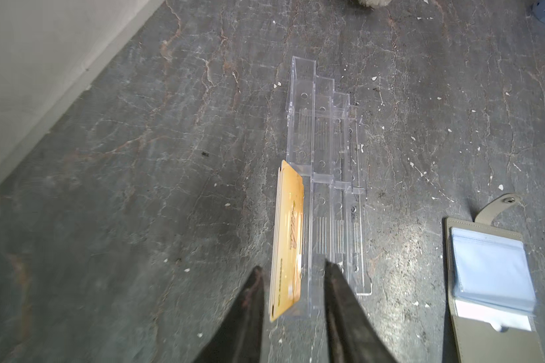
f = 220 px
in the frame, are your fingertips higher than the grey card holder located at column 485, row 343 Yes.
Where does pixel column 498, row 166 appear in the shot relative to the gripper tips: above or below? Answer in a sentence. Pixel column 498, row 166 appears above the gripper tips in the shot.
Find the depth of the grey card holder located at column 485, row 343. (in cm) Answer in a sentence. The depth of the grey card holder is 24.1 cm.
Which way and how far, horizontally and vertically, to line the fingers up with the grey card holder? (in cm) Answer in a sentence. You point straight at the grey card holder after moving 20.7 cm right and 19.0 cm down.
